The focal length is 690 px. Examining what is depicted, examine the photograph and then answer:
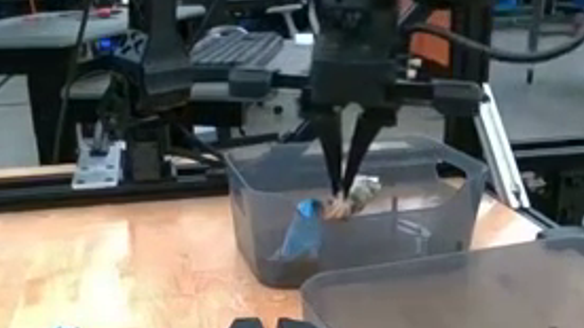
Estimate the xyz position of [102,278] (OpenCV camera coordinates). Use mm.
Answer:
(-156, 94, 544)

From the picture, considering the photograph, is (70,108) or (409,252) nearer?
(409,252)

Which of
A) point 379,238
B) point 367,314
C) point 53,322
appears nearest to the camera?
point 367,314

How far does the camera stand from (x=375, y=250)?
558mm

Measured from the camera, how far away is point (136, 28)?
685mm

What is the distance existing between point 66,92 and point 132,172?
0.32 m

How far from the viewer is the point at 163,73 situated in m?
0.70

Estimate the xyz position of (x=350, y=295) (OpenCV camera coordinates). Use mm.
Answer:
(31, 73, 383)

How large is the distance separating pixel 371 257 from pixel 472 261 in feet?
0.52

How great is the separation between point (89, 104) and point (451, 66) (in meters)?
0.55

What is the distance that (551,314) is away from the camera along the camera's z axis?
432 millimetres

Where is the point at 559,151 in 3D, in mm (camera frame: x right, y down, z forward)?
(290, -12, 801)

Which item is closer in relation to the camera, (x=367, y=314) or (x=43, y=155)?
(x=367, y=314)

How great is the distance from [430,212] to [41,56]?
2.476ft

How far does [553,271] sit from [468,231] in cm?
15.7

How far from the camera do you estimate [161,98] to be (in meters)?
0.70

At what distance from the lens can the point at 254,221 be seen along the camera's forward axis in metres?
0.53

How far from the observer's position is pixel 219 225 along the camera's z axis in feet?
2.16

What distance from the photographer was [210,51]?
1.18 m

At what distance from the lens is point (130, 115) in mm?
705

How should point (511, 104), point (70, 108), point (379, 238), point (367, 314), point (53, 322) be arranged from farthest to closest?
point (511, 104) → point (70, 108) → point (379, 238) → point (53, 322) → point (367, 314)

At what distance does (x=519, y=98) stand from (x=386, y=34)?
136.77 inches

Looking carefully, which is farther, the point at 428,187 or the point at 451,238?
the point at 428,187
